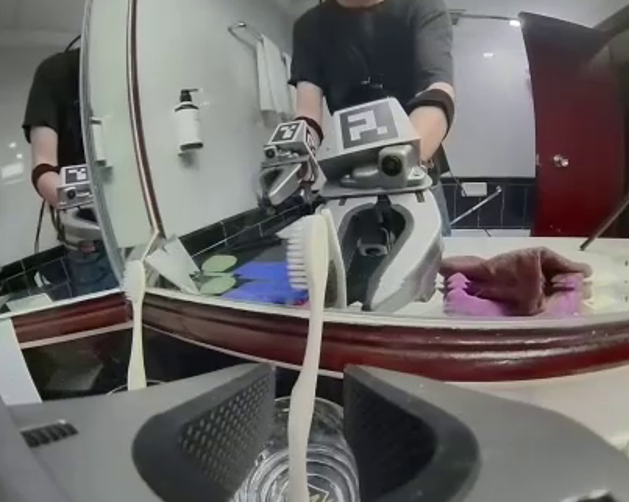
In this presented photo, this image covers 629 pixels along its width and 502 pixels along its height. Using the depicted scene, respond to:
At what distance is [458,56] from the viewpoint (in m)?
1.36

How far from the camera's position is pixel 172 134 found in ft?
1.75

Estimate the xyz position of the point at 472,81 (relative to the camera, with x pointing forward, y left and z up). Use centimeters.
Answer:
(141.6, -126.8, 134.5)

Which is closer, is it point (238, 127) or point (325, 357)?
point (325, 357)

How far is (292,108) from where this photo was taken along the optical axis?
1.11 metres

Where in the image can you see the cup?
[258, 493]

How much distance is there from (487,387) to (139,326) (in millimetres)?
230

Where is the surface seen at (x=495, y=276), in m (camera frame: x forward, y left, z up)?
(0.198, -0.178, -0.026)

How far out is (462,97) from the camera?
1528mm

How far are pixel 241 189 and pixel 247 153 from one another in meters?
0.15

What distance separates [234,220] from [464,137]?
2017 mm

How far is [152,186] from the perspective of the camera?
0.48 meters

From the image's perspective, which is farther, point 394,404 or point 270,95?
point 270,95

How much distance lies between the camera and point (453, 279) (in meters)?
0.23

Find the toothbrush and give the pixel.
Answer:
(309, 356)

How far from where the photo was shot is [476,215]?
79.16 inches

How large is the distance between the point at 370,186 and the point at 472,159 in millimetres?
2208

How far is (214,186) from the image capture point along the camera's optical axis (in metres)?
0.71

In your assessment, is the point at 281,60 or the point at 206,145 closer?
the point at 206,145
